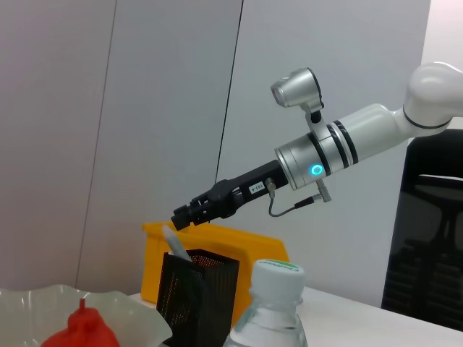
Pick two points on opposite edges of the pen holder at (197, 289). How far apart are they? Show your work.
Real size ≈ 9.5 cm
Edge pixels: (159, 294), (233, 304)
Size in the image = √((233 − 159)² + (304 − 294)²) = 75 px
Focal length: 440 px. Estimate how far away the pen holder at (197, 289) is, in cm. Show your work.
Distance from the camera = focal length × real size / size in the image = 440 × 9.5 / 75 = 55.7 cm
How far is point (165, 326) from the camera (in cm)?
45.9
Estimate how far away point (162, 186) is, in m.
0.830
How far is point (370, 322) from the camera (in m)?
0.742
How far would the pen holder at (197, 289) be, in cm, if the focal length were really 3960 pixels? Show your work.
Distance from the camera = focal length × real size / size in the image = 3960 × 9.5 / 75 = 501.6 cm
